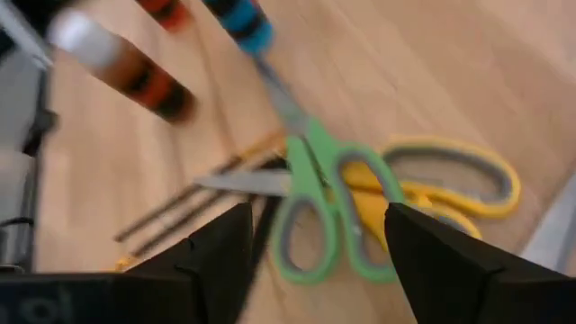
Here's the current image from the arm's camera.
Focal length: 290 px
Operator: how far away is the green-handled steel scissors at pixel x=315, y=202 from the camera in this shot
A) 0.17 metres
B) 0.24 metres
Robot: A
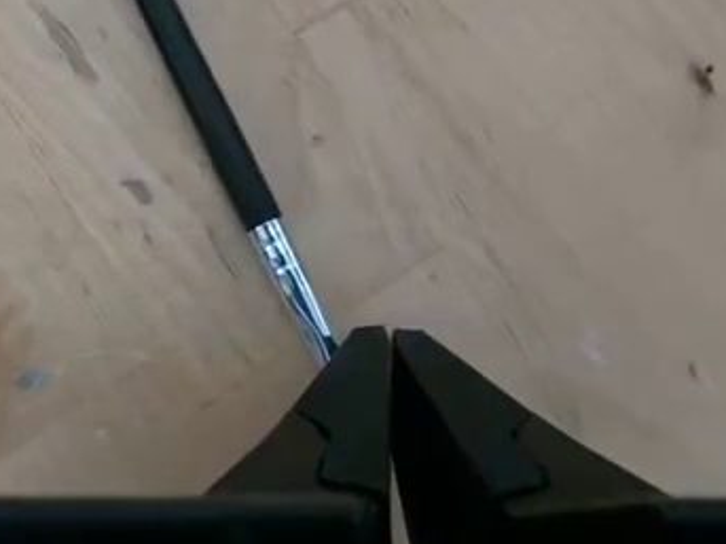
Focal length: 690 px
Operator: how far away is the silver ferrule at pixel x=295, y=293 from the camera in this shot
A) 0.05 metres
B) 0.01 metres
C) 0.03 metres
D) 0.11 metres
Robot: D
